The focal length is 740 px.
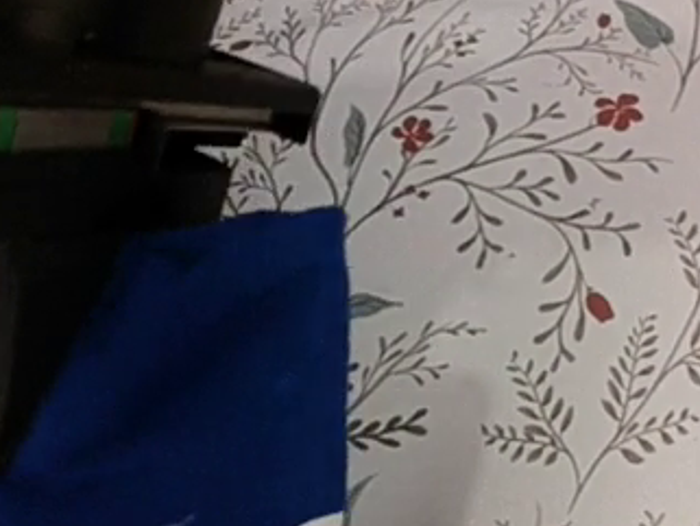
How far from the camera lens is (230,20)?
0.324 meters

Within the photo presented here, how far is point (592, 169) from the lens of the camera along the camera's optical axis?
9.62 inches

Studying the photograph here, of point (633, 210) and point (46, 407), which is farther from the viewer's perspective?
point (633, 210)

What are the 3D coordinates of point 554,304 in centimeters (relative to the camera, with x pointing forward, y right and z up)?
(22.3, 6.3, -1.3)

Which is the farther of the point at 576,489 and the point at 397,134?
the point at 397,134

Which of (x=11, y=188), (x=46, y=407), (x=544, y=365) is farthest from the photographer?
(x=544, y=365)

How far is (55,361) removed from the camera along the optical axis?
0.434 feet

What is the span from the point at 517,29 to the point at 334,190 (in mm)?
102

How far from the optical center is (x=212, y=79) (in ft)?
0.420

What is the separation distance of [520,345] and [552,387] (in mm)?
17

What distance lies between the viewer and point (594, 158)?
246 mm

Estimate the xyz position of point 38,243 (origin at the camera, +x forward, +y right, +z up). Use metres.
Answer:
(0.111, -0.049, 0.003)

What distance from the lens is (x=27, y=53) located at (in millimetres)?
97

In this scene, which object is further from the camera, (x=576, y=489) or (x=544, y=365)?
(x=544, y=365)

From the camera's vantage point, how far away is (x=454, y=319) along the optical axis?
22.8 cm

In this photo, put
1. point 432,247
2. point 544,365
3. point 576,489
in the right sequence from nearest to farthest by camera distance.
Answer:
point 576,489
point 544,365
point 432,247

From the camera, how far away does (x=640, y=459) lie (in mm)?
194

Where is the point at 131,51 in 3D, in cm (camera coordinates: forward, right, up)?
(11.5, -3.6, 3.5)

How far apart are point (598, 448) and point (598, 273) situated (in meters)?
0.056

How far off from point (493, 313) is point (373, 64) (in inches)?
4.69

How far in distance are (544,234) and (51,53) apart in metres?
0.173

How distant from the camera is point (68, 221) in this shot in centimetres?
11.2

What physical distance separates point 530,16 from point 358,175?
102mm
